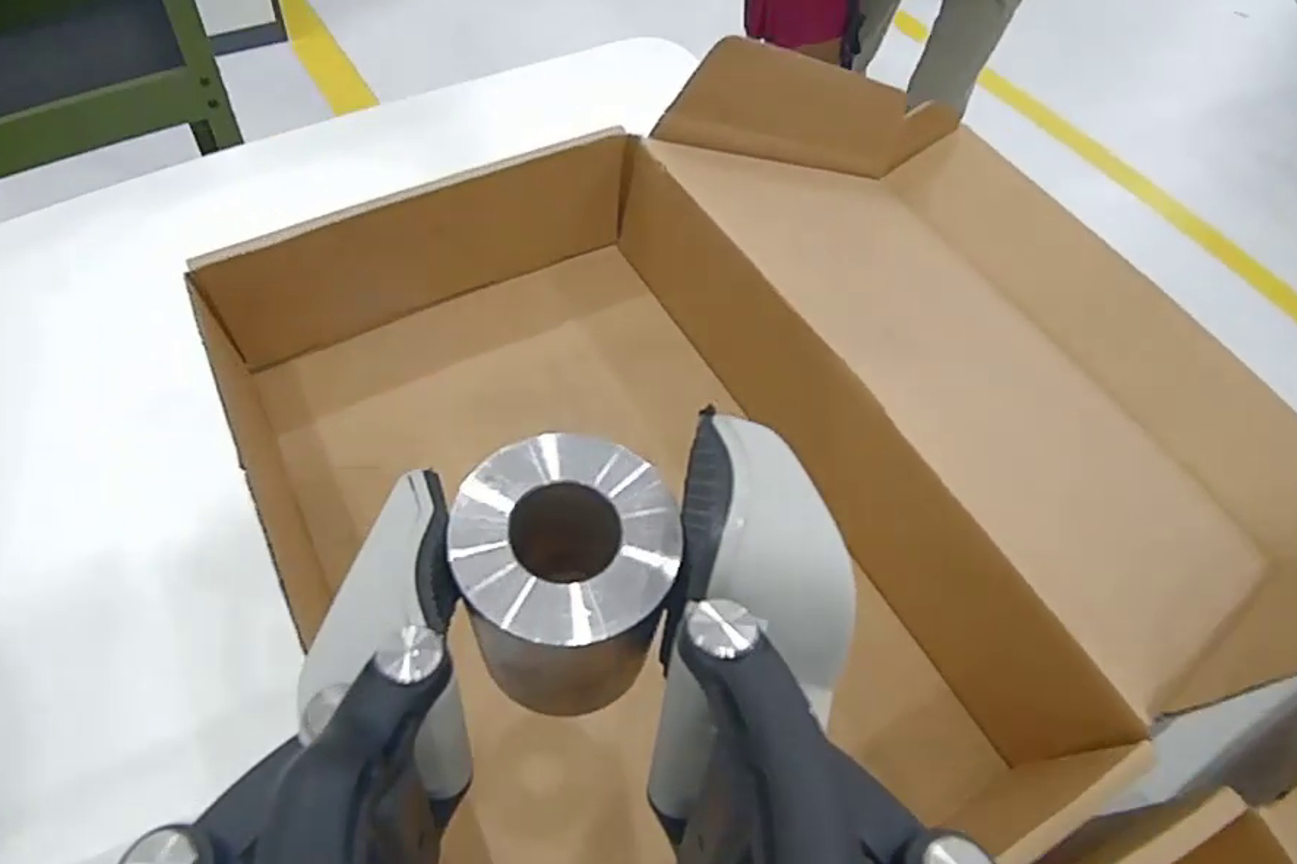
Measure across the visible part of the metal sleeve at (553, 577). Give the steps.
Actual span ≈ 3.5 cm
Endpoints: (465, 604), (681, 539)
Span in the image = √((681 - 465)² + (604 - 539)²) = 226 px
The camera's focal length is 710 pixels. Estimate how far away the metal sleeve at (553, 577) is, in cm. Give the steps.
Distance = focal length × actual span / span in the image = 710 × 3.5 / 226 = 11.0 cm
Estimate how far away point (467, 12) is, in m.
1.775
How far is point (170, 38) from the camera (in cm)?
82.1
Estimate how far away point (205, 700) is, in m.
0.265
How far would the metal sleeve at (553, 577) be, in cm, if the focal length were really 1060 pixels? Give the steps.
Distance = focal length × actual span / span in the image = 1060 × 3.5 / 226 = 16.4 cm
